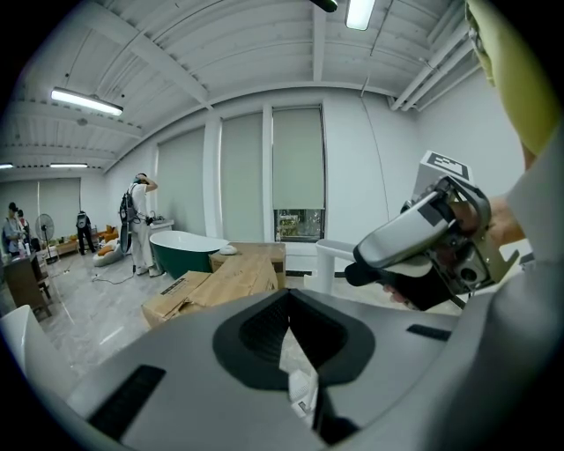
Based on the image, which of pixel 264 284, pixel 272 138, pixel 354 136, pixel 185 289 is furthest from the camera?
pixel 272 138

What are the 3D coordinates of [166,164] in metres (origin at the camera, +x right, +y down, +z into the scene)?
(-2.392, -1.223, 2.026)

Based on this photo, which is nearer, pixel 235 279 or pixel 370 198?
pixel 235 279

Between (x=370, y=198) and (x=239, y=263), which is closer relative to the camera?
(x=239, y=263)

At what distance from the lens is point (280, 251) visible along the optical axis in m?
1.395

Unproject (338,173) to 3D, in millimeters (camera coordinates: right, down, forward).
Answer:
(700, -667, 1588)

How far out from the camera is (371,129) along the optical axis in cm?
140.8

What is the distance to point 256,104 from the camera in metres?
1.557

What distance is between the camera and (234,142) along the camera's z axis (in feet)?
5.979

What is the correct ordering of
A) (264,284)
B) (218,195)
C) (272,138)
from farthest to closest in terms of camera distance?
(218,195)
(272,138)
(264,284)

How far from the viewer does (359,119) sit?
1.413m

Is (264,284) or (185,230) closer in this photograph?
(264,284)

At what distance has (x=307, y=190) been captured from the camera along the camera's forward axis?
5.976ft

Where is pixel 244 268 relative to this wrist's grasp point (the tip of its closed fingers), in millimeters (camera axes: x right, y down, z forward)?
(-232, 192, 600)

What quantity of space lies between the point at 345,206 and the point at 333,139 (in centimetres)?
90.9

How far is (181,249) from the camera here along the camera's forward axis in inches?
51.96

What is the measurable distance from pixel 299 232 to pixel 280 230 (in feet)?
0.953

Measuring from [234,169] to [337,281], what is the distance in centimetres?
223.7

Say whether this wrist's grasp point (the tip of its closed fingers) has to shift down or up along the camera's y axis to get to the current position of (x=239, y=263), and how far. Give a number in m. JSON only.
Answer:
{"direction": "down", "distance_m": 0.191}

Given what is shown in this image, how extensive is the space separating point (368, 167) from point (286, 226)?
1.438 meters

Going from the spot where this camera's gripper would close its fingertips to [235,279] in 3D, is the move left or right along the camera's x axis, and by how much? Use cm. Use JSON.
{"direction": "left", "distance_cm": 24.3}

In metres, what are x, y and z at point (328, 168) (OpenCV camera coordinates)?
(0.564, -0.725, 1.603)

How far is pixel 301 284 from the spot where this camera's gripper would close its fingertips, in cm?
175.3

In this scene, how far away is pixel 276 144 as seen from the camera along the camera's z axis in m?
1.776

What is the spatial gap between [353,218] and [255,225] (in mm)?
1399

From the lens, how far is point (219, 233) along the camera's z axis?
199.6 centimetres

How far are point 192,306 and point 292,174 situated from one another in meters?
1.799
